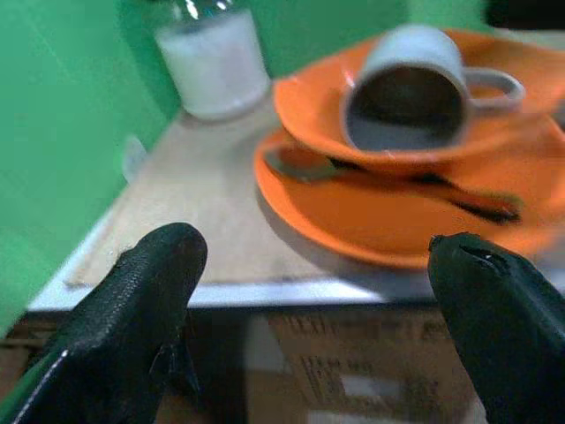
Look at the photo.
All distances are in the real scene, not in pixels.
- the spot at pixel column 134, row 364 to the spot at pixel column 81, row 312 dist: 1.3 cm.
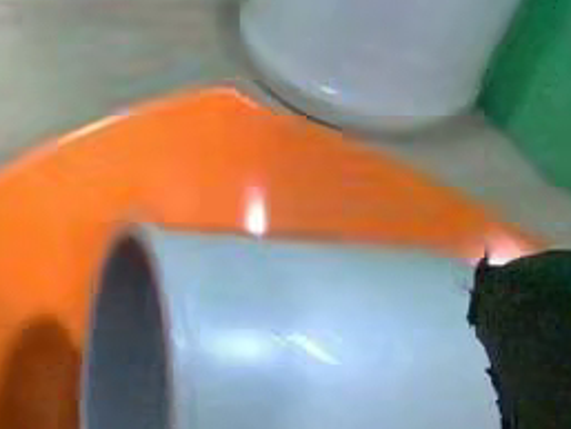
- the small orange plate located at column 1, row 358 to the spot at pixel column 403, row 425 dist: 9.2 cm.
